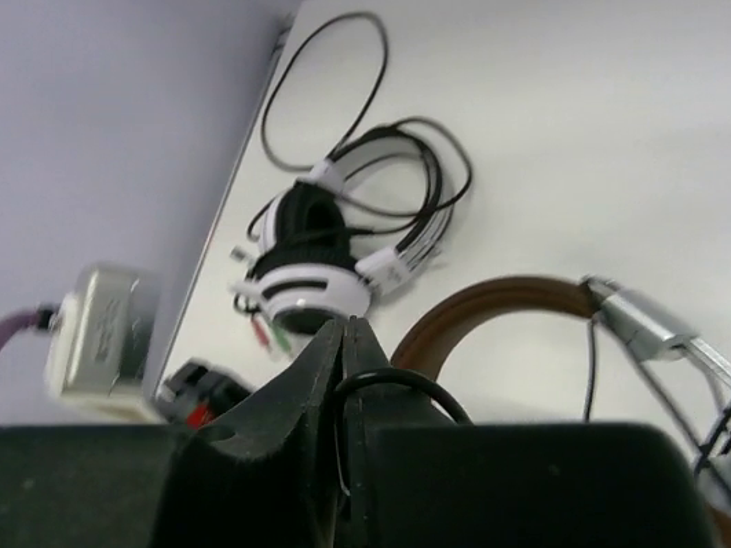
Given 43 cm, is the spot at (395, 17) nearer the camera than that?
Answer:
no
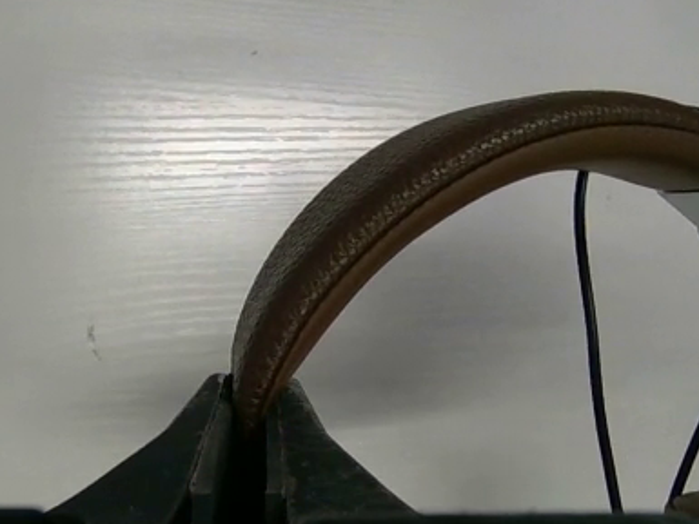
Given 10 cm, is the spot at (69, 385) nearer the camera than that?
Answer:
no
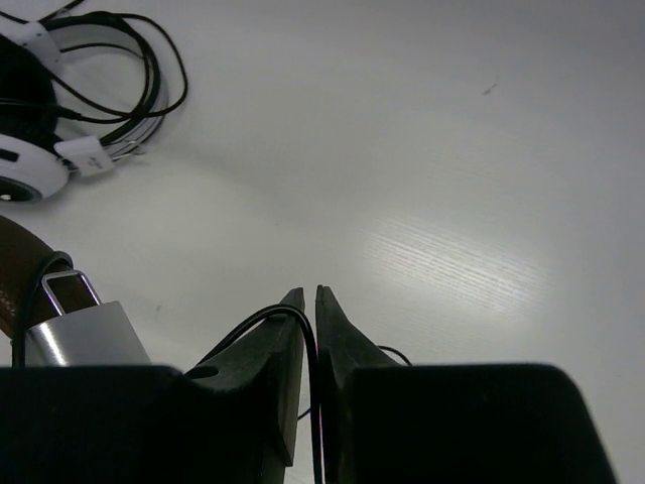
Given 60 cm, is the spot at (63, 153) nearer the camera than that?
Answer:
yes
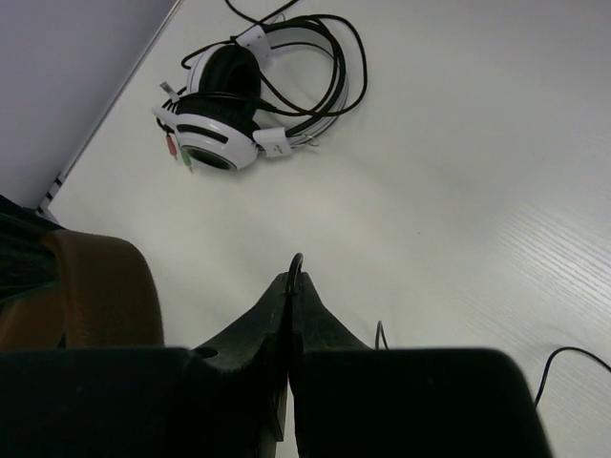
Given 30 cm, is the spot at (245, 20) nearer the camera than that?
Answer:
no
